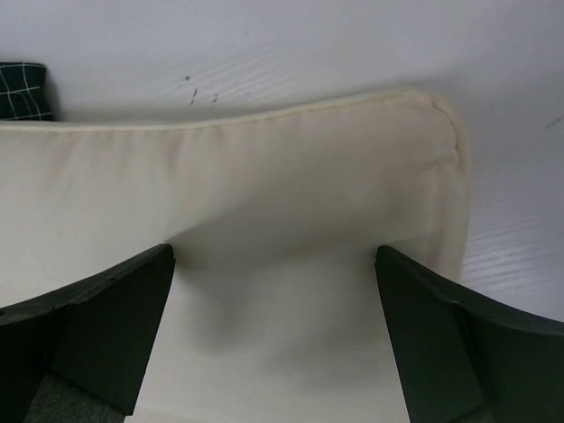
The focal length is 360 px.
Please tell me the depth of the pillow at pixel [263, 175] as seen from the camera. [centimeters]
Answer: 15.3 cm
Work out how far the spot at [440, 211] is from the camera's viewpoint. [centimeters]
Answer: 14.6 cm
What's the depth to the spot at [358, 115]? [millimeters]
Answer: 146 mm
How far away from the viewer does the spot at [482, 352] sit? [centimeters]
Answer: 6.9 cm
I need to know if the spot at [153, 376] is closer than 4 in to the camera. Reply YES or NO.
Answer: NO
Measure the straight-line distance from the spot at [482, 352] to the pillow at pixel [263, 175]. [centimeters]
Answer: 10.6 cm
